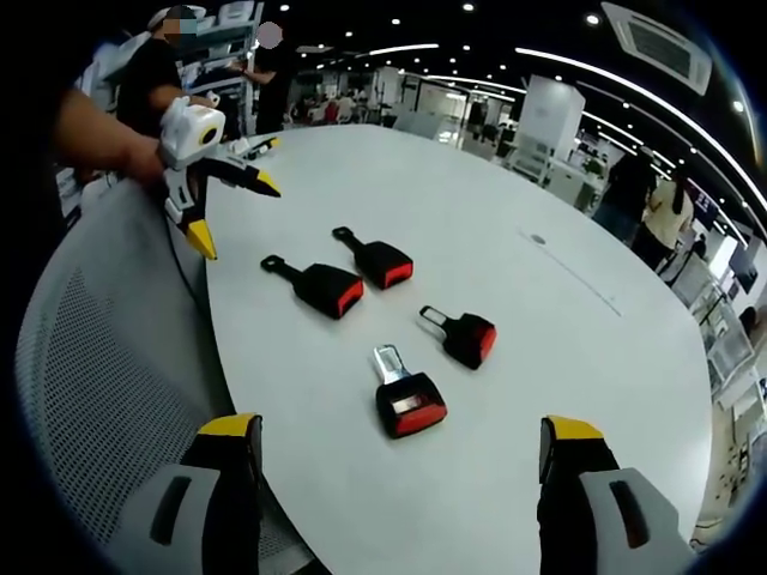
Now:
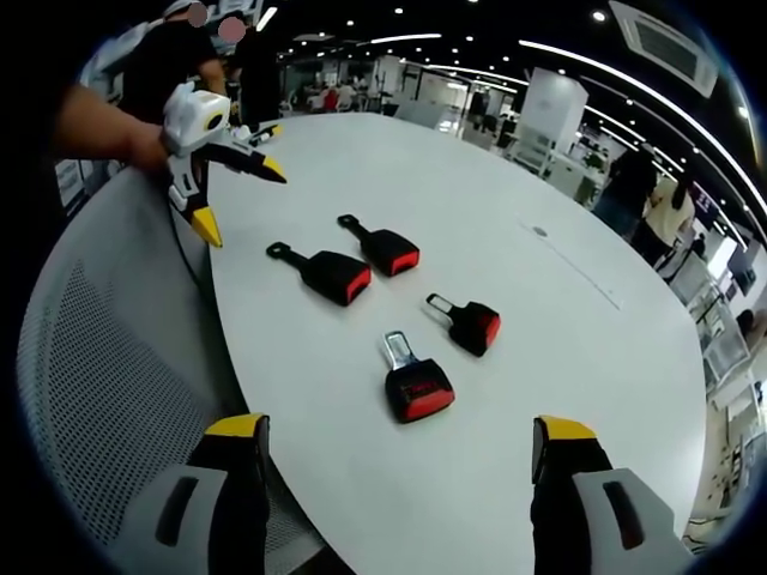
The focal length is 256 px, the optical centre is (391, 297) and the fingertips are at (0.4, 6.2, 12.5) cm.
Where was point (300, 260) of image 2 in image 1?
[293, 273]
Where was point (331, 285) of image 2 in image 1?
[323, 298]
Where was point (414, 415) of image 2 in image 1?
[405, 430]
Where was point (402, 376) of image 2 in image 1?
[393, 391]
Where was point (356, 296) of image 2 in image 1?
[348, 309]
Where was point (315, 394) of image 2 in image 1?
[306, 407]
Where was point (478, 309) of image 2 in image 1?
[473, 321]
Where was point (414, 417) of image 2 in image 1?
[405, 432]
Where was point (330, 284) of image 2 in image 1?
[322, 297]
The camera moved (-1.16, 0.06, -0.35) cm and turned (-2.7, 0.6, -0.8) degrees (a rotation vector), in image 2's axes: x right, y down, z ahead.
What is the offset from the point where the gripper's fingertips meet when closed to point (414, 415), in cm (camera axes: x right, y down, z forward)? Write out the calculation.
Same point in image 1: (405, 430)
Lens distortion: small
Without the rotation = (405, 430) rotated by (2.7, -0.6, 0.8) degrees = (400, 415)
Shift in x = 400 - 414 = -14 px
Pixels from centre = 400 - 391 = 9 px
Depth = (focal length * move right - pixels from centre * move ahead) / shift = (256 * (-1.16) - 9 * (-0.35)) / (-14) = (-296.96 - (-3.15)) / (-14) = -293.81 / (-14) = 21.0 cm
Right of the camera ~ 2.0 cm
Down from the camera ~ 10.5 cm
From the fingertips = (right, down, depth) - fingertips = (2.0, 10.5, 21.0) - (0.4, 6.2, 12.5) = (1.6, 4.3, 8.5) cm
If I closed now, would that point be between the fingertips? no
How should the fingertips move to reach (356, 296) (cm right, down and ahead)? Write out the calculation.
Same point in image 1: (348, 309)
Lens distortion: small
Without the rotation = (348, 309) rotated by (2.7, -0.6, 0.8) degrees = (345, 296)
Shift in x = 345 - 356 = -11 px
Pixels from centre = 345 - 391 = -46 px
Depth = (focal length * move right - pixels from centre * move ahead) / shift = (256 * (-1.16) - (-46) * (-0.35)) / (-11) = (-296.96 - 16.1) / (-11) = -313.06 / (-11) = 28.5 cm
Right of the camera = (x - centre x) * depth / focal length = (356 - 391) * 28.5 / 256 = -3.9 cm
Down from the camera = (y - centre y) * depth / focal length = (296 - 297) * 28.5 / 256 = -0.1 cm
From the fingertips = (right, down, depth) - fingertips = (-3.9, -0.1, 28.5) - (0.4, 6.2, 12.5) = (-4.3, -6.3, 16.0) cm
If I closed now, would that point be between the fingertips? no
